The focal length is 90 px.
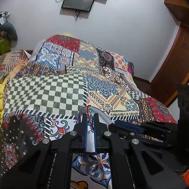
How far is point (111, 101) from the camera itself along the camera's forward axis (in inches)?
9.68

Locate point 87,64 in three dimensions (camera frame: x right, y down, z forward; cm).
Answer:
(-4.0, -19.0, 53.5)

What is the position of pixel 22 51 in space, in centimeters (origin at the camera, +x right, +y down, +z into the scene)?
(-67.5, -40.7, 56.7)

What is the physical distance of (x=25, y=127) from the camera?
0.435 ft

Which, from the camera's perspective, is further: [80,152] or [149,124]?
[149,124]

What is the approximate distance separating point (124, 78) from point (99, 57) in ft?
0.774

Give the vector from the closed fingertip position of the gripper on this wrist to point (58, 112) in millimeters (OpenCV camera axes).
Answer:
(-76, 7, 55)

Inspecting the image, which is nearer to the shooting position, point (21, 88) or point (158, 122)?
point (158, 122)

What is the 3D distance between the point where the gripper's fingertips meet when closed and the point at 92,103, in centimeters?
9.8

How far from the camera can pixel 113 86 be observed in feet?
1.008

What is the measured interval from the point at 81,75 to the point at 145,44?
1715 millimetres

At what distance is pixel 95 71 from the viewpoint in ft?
1.738

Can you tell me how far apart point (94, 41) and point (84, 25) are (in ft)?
1.081

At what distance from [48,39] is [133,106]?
2.009 ft

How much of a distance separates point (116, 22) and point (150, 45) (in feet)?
2.831

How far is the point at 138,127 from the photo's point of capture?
131 mm

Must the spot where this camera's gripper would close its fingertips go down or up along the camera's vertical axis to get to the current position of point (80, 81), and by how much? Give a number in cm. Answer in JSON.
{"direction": "up", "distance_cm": 7.1}

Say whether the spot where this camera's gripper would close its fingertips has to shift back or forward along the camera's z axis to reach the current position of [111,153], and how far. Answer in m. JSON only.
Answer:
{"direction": "back", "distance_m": 0.071}

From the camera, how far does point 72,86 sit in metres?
0.230

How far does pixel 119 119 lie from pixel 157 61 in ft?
7.190

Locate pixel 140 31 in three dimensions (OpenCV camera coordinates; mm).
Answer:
(830, -1097, 1125)

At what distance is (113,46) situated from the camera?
133.3 centimetres

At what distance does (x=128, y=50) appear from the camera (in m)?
1.414

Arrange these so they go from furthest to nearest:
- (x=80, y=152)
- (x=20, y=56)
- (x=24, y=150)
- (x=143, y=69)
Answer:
1. (x=143, y=69)
2. (x=20, y=56)
3. (x=24, y=150)
4. (x=80, y=152)

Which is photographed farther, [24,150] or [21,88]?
[21,88]

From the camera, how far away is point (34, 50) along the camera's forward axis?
41.4 cm

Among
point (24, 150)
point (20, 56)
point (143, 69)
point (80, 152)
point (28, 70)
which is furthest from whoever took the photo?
point (143, 69)
